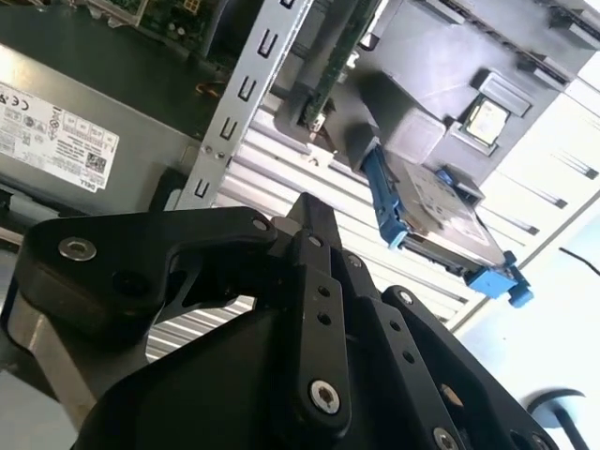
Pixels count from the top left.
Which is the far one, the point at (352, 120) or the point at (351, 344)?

the point at (352, 120)

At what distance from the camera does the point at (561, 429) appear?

roughly 1997 millimetres

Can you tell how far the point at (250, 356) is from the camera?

roughly 73 millimetres

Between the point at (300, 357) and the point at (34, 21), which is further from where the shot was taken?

the point at (34, 21)

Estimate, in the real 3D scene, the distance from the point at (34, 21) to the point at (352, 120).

roughly 245 millimetres

